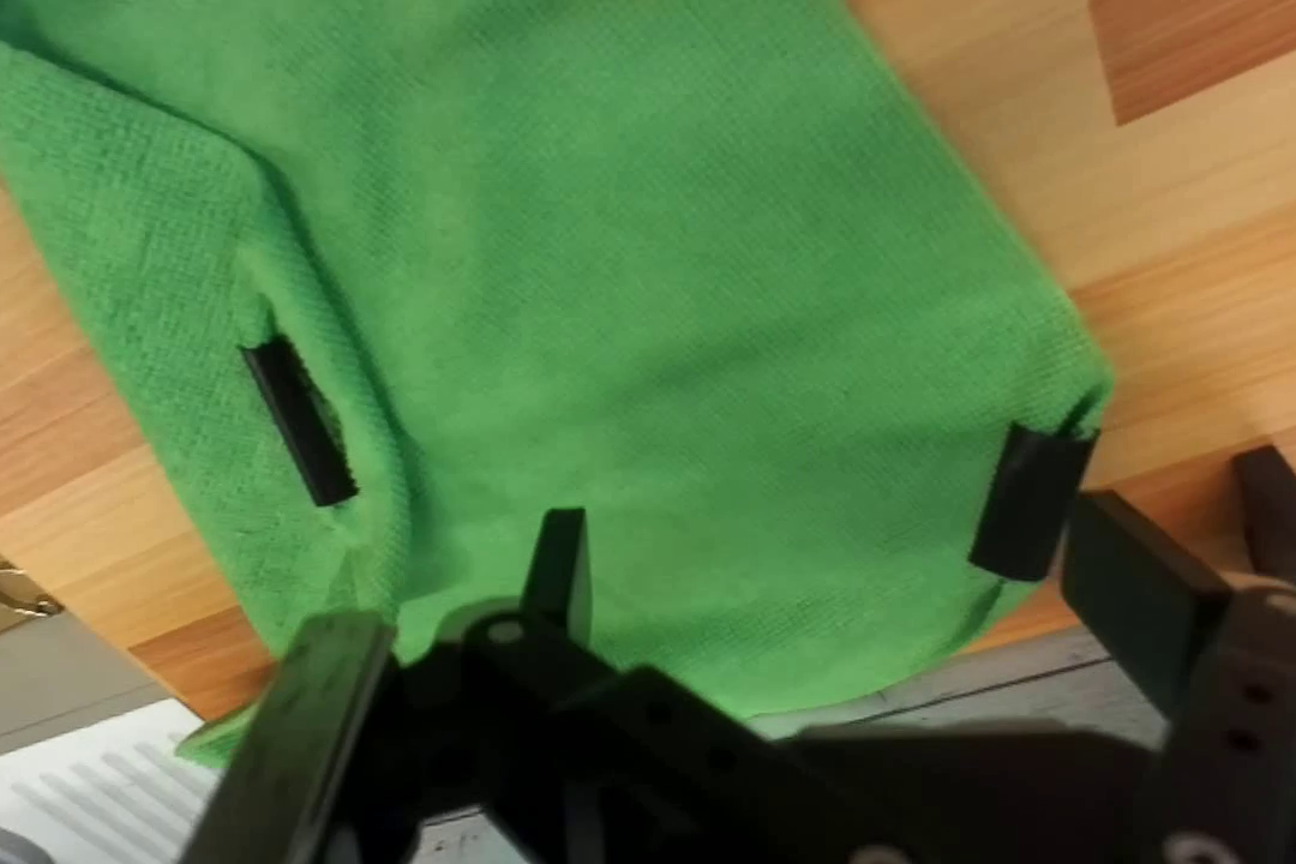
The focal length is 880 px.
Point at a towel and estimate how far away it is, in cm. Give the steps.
Pixel: (640, 274)
Opposite edges: (101, 357), (1102, 357)
Size in the image = 1102 - 101 = 1001 px
True size ≈ 24.2 cm
Depth = focal length × true size / size in the image = 880 × 24.2 / 1001 = 21.3 cm
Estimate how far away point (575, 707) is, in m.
0.091
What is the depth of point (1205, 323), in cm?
20.2
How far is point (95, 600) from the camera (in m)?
0.298
